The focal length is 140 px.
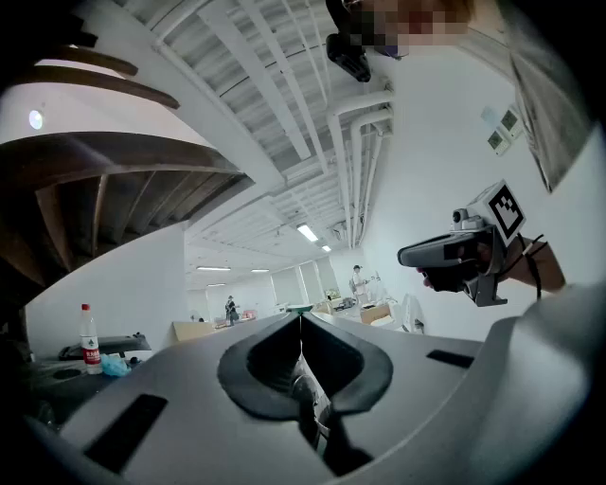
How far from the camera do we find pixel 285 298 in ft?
17.417

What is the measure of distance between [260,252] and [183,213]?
3086mm

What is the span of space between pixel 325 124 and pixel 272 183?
817 millimetres

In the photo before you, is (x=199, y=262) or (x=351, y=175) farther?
(x=199, y=262)

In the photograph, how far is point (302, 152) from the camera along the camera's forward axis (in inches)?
43.32

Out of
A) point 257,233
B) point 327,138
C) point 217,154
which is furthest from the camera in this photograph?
point 257,233

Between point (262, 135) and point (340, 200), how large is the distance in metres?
1.861

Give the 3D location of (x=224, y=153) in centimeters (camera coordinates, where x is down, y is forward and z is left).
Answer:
(-71.5, 94.8, 60.3)

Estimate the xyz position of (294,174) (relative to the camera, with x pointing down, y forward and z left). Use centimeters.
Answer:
(-76.6, 149.1, 6.7)

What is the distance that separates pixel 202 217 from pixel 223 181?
0.712 metres

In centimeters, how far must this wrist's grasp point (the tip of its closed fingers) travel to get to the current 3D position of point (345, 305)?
609.3

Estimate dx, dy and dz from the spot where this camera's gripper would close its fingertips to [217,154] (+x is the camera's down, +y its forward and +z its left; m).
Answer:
(-0.728, 0.781, 0.641)

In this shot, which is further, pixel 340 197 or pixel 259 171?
pixel 340 197

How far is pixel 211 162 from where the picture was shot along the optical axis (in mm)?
812

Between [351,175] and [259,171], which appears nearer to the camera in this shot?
[259,171]

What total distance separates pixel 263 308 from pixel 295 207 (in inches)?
172.14

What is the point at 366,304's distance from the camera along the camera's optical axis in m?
3.143

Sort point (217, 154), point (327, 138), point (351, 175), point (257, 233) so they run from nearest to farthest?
point (217, 154)
point (327, 138)
point (351, 175)
point (257, 233)

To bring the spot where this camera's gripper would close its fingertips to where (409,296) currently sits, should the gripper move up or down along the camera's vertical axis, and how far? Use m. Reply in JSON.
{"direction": "down", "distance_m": 0.681}

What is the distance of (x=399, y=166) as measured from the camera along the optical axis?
44.32 inches

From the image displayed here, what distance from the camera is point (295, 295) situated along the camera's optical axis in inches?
206.66

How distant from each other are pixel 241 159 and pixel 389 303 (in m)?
3.394

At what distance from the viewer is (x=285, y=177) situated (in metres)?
1.474

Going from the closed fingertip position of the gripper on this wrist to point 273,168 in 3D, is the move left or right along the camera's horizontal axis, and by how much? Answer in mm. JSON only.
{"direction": "left", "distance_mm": 275}

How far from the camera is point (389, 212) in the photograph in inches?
71.10

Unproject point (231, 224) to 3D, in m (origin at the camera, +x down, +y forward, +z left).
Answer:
(-0.350, 2.486, 1.286)

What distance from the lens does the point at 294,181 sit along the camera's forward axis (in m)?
1.520
